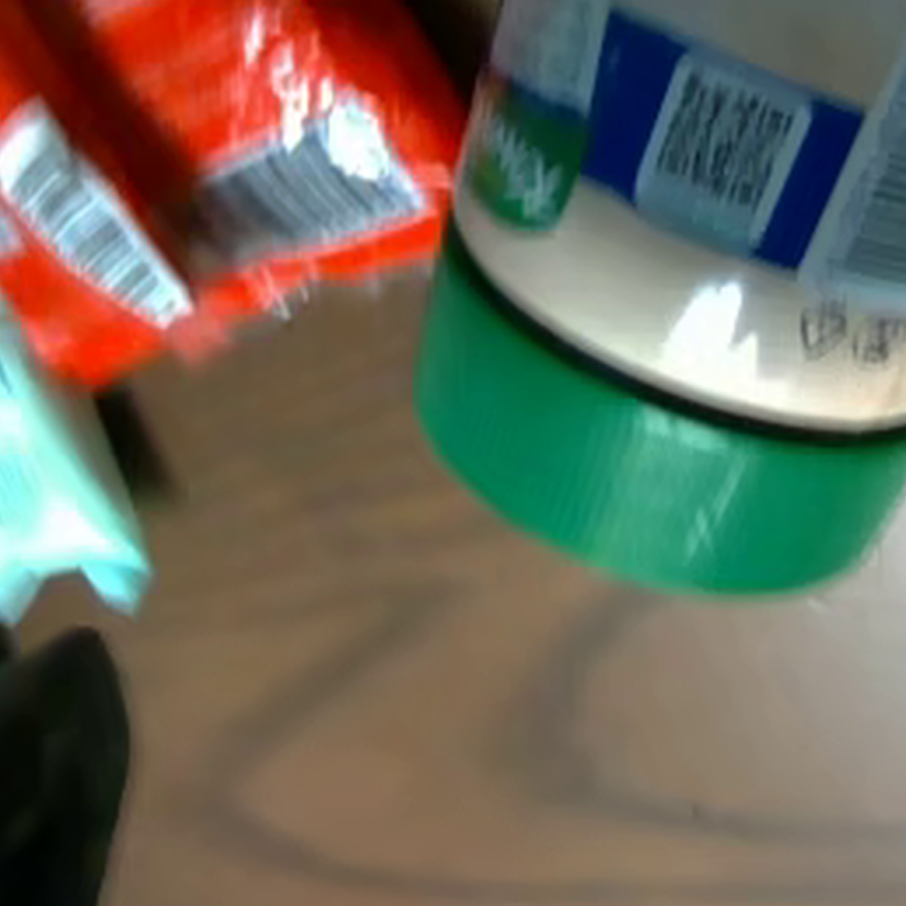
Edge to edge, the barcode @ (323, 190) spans 1.6 centimeters.
